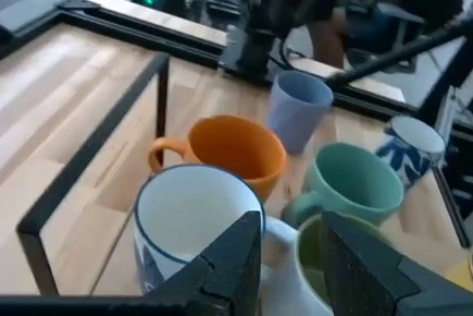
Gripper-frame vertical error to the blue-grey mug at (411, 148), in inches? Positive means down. 3.2
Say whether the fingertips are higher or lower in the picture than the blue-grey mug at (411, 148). lower
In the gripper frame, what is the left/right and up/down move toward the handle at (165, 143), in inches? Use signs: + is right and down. [-3.7, 1.1]
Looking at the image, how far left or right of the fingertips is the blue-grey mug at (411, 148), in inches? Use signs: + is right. 7.3
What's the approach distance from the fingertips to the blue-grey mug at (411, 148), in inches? 13.7
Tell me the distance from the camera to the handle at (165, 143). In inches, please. 11.9
